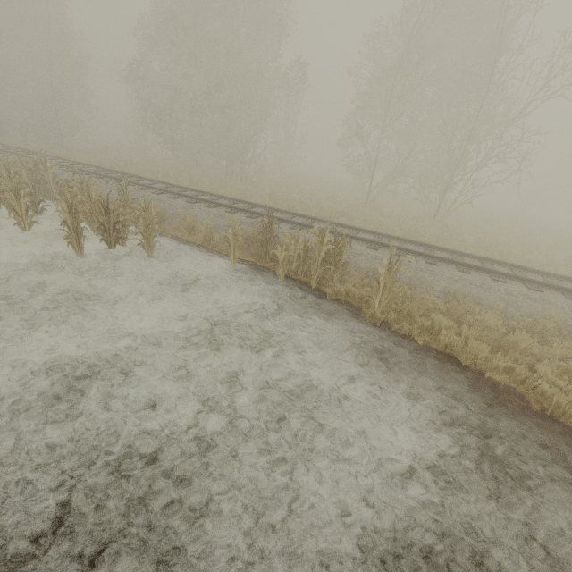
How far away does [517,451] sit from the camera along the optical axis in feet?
14.2

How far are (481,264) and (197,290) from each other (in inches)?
394

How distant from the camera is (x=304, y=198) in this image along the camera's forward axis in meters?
19.2

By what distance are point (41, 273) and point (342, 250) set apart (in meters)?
7.69

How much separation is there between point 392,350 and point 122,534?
5.23 m

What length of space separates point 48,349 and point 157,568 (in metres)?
3.97

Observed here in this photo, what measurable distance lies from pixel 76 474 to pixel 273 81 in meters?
27.1

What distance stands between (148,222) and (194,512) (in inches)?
292

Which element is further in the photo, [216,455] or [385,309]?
[385,309]

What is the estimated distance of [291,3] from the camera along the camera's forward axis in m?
25.8

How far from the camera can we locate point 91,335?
538 cm

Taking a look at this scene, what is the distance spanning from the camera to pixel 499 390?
17.8ft

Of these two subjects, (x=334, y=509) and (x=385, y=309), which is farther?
(x=385, y=309)

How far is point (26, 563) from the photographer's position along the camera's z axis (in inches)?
101

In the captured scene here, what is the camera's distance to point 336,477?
12.0 feet

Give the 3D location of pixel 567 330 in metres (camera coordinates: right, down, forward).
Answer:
(7.19, 1.13, 7.32)

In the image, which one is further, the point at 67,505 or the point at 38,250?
the point at 38,250

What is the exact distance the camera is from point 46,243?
8.77 meters

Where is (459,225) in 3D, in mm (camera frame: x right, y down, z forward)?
(11074, -3843, 18219)

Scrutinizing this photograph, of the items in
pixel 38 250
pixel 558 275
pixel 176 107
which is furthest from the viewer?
pixel 176 107

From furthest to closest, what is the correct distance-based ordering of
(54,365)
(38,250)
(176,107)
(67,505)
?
(176,107) → (38,250) → (54,365) → (67,505)

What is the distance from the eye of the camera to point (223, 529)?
302cm
